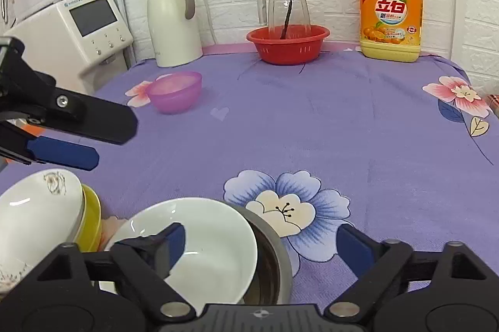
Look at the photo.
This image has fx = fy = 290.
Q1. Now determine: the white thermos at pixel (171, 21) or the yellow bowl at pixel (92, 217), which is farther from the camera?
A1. The white thermos

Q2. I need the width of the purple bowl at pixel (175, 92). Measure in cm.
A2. Around 8.8 centimeters

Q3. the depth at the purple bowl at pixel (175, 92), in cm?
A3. Around 42.7 centimeters

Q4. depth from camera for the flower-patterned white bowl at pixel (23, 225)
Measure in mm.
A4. Around 247 millimeters

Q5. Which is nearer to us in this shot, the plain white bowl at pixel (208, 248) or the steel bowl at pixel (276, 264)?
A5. The steel bowl

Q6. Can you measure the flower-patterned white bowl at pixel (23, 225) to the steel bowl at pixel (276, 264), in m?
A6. Around 0.304 meters

